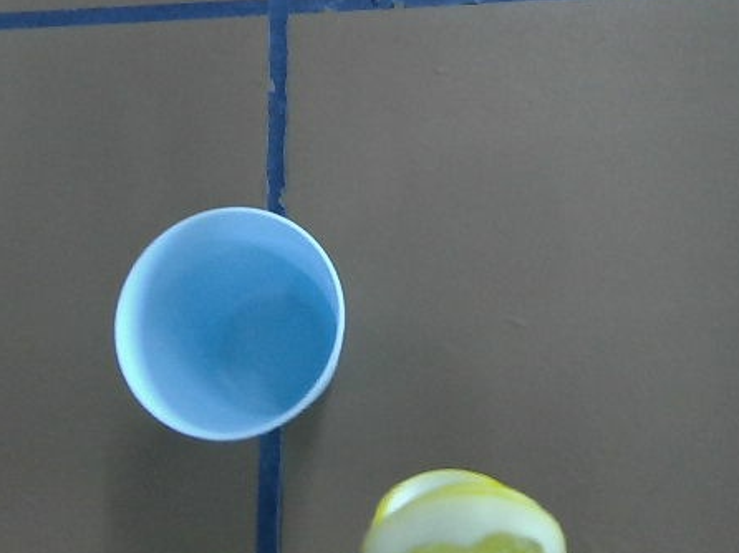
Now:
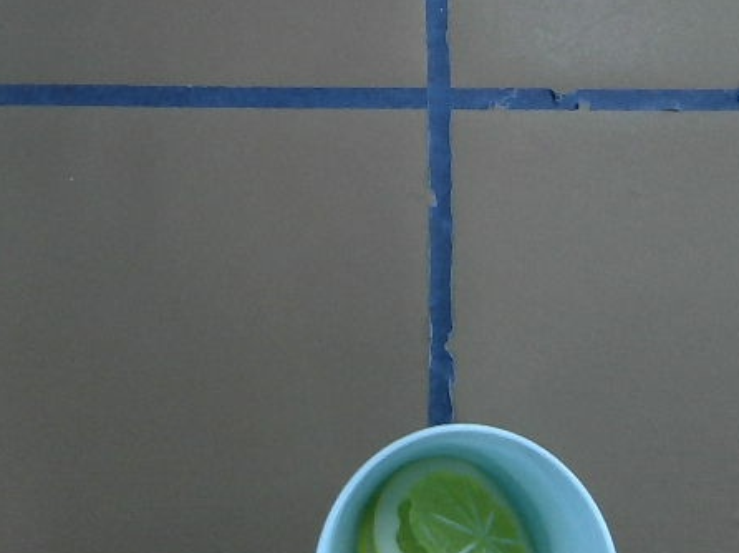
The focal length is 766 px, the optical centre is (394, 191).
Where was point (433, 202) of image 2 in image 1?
[271, 88]
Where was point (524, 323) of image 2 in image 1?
[344, 178]
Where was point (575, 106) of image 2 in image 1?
[391, 5]
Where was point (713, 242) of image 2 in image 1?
[502, 107]
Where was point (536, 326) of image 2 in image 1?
[353, 180]
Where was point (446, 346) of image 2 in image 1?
[279, 200]
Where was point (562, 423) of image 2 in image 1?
[372, 253]
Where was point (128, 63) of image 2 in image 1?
out of view
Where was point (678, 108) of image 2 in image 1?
[477, 2]
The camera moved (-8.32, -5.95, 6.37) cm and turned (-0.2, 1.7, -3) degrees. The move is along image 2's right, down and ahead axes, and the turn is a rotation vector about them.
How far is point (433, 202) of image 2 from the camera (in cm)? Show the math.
Match in image 1: (271, 88)
Lens distortion: small
With the camera's turn undone = (271, 88) rotated by (0.2, -1.7, 3) degrees = (253, 78)
Shift in x = 253 - 433 = -180 px
Pixels from centre = 253 - 394 = -141 px
Depth = (focal length * move right - pixels from centre * move ahead) / shift = (766 * (-8.32) - (-141) * 6.37) / (-180) = (-6373.12 - (-898.17)) / (-180) = -5474.95 / (-180) = 30.4 cm
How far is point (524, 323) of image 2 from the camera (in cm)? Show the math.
Match in image 1: (344, 178)
Lens distortion: small
With the camera's turn undone = (344, 178) rotated by (0.2, -1.7, 3) degrees = (322, 172)
Shift in x = 322 - 524 = -202 px
Pixels from centre = 322 - 394 = -72 px
Depth = (focal length * move right - pixels from centre * move ahead) / shift = (766 * (-8.32) - (-72) * 6.37) / (-202) = (-6373.12 - (-458.64)) / (-202) = -5914.48 / (-202) = 29.3 cm
